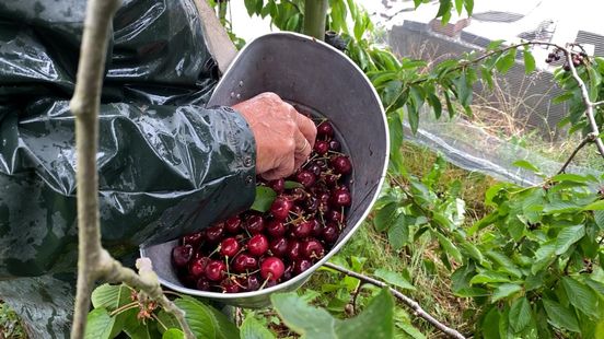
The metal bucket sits 99 centimetres from the camera.
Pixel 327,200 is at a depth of 94 centimetres.
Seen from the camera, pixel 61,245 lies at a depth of 74 centimetres.
